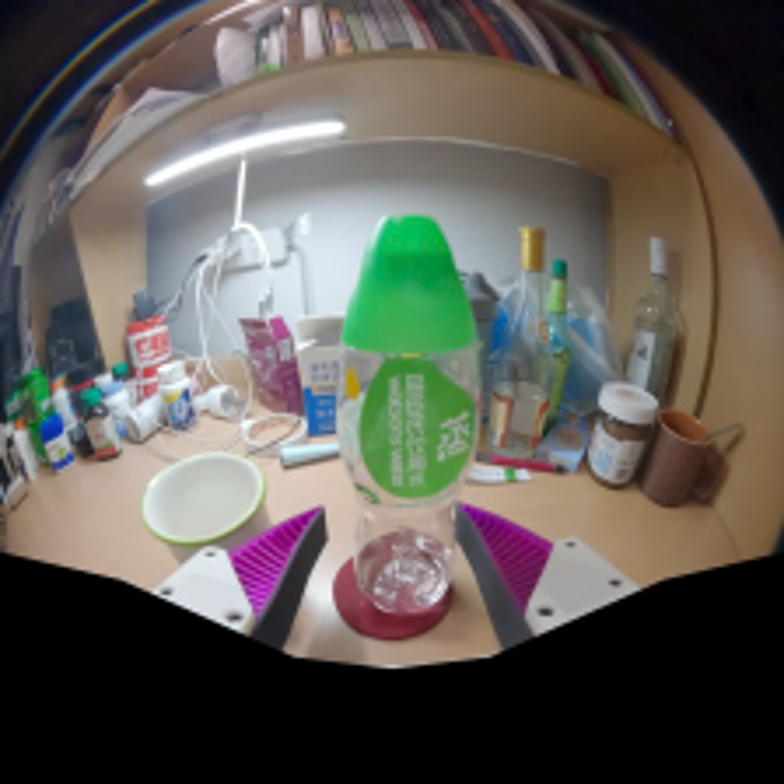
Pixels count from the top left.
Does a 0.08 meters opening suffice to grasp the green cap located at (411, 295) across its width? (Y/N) Y
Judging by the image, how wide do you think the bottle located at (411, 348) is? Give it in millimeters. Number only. 57
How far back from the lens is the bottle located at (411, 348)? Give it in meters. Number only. 0.106
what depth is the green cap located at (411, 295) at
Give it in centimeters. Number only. 10.3
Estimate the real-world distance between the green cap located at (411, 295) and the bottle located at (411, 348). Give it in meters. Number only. 0.018
